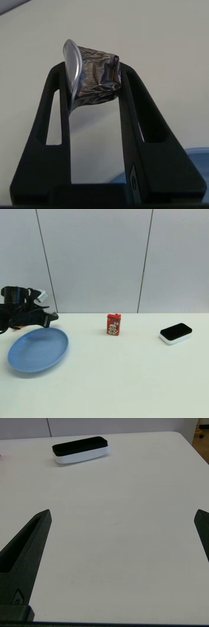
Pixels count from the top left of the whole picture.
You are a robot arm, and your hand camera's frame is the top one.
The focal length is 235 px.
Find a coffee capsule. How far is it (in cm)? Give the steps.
Position in the image: (95, 78)
Endpoints: (66, 75), (119, 68)
Span in the image = √((119 - 66)² + (75 - 68)²) = 53 px
True span ≈ 2.5 cm
Depth = focal length · true span / span in the image = 235 · 2.5 / 53 = 11.1 cm
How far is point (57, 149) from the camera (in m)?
0.078
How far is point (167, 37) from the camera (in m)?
0.193
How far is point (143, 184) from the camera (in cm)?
6.8
